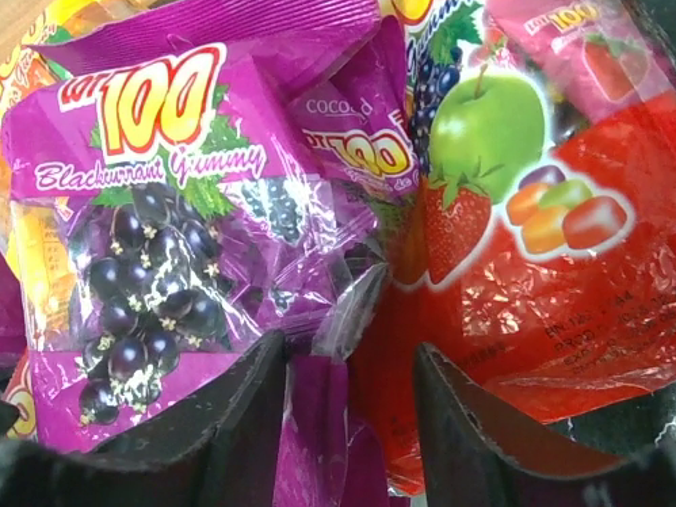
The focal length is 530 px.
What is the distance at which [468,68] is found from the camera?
0.482 ft

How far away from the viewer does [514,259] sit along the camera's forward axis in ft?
0.432

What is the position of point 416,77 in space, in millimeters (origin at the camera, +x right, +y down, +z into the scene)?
(24, -53, 164)

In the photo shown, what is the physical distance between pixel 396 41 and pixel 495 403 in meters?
0.119

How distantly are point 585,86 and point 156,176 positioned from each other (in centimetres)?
11.7

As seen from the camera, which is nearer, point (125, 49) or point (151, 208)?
point (151, 208)

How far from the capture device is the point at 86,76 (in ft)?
0.573

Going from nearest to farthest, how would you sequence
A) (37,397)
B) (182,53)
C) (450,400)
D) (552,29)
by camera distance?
1. (450,400)
2. (552,29)
3. (182,53)
4. (37,397)

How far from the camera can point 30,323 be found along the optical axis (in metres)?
0.187

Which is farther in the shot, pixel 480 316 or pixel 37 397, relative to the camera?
pixel 37 397

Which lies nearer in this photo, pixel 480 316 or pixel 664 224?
pixel 664 224

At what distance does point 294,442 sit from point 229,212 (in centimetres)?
6.4

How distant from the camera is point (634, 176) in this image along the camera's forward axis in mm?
118

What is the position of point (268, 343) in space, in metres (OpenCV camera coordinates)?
(-0.018, 0.023, 0.136)

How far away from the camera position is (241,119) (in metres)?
0.146

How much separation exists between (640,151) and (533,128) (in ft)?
0.083

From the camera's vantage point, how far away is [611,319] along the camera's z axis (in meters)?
0.120

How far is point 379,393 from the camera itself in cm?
16.2

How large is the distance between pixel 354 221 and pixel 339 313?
25 mm

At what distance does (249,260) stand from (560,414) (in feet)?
0.317

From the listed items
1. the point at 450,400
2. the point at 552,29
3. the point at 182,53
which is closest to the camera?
the point at 450,400

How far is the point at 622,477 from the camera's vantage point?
39 millimetres

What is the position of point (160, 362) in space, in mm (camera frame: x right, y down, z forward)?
(-54, 33, 162)
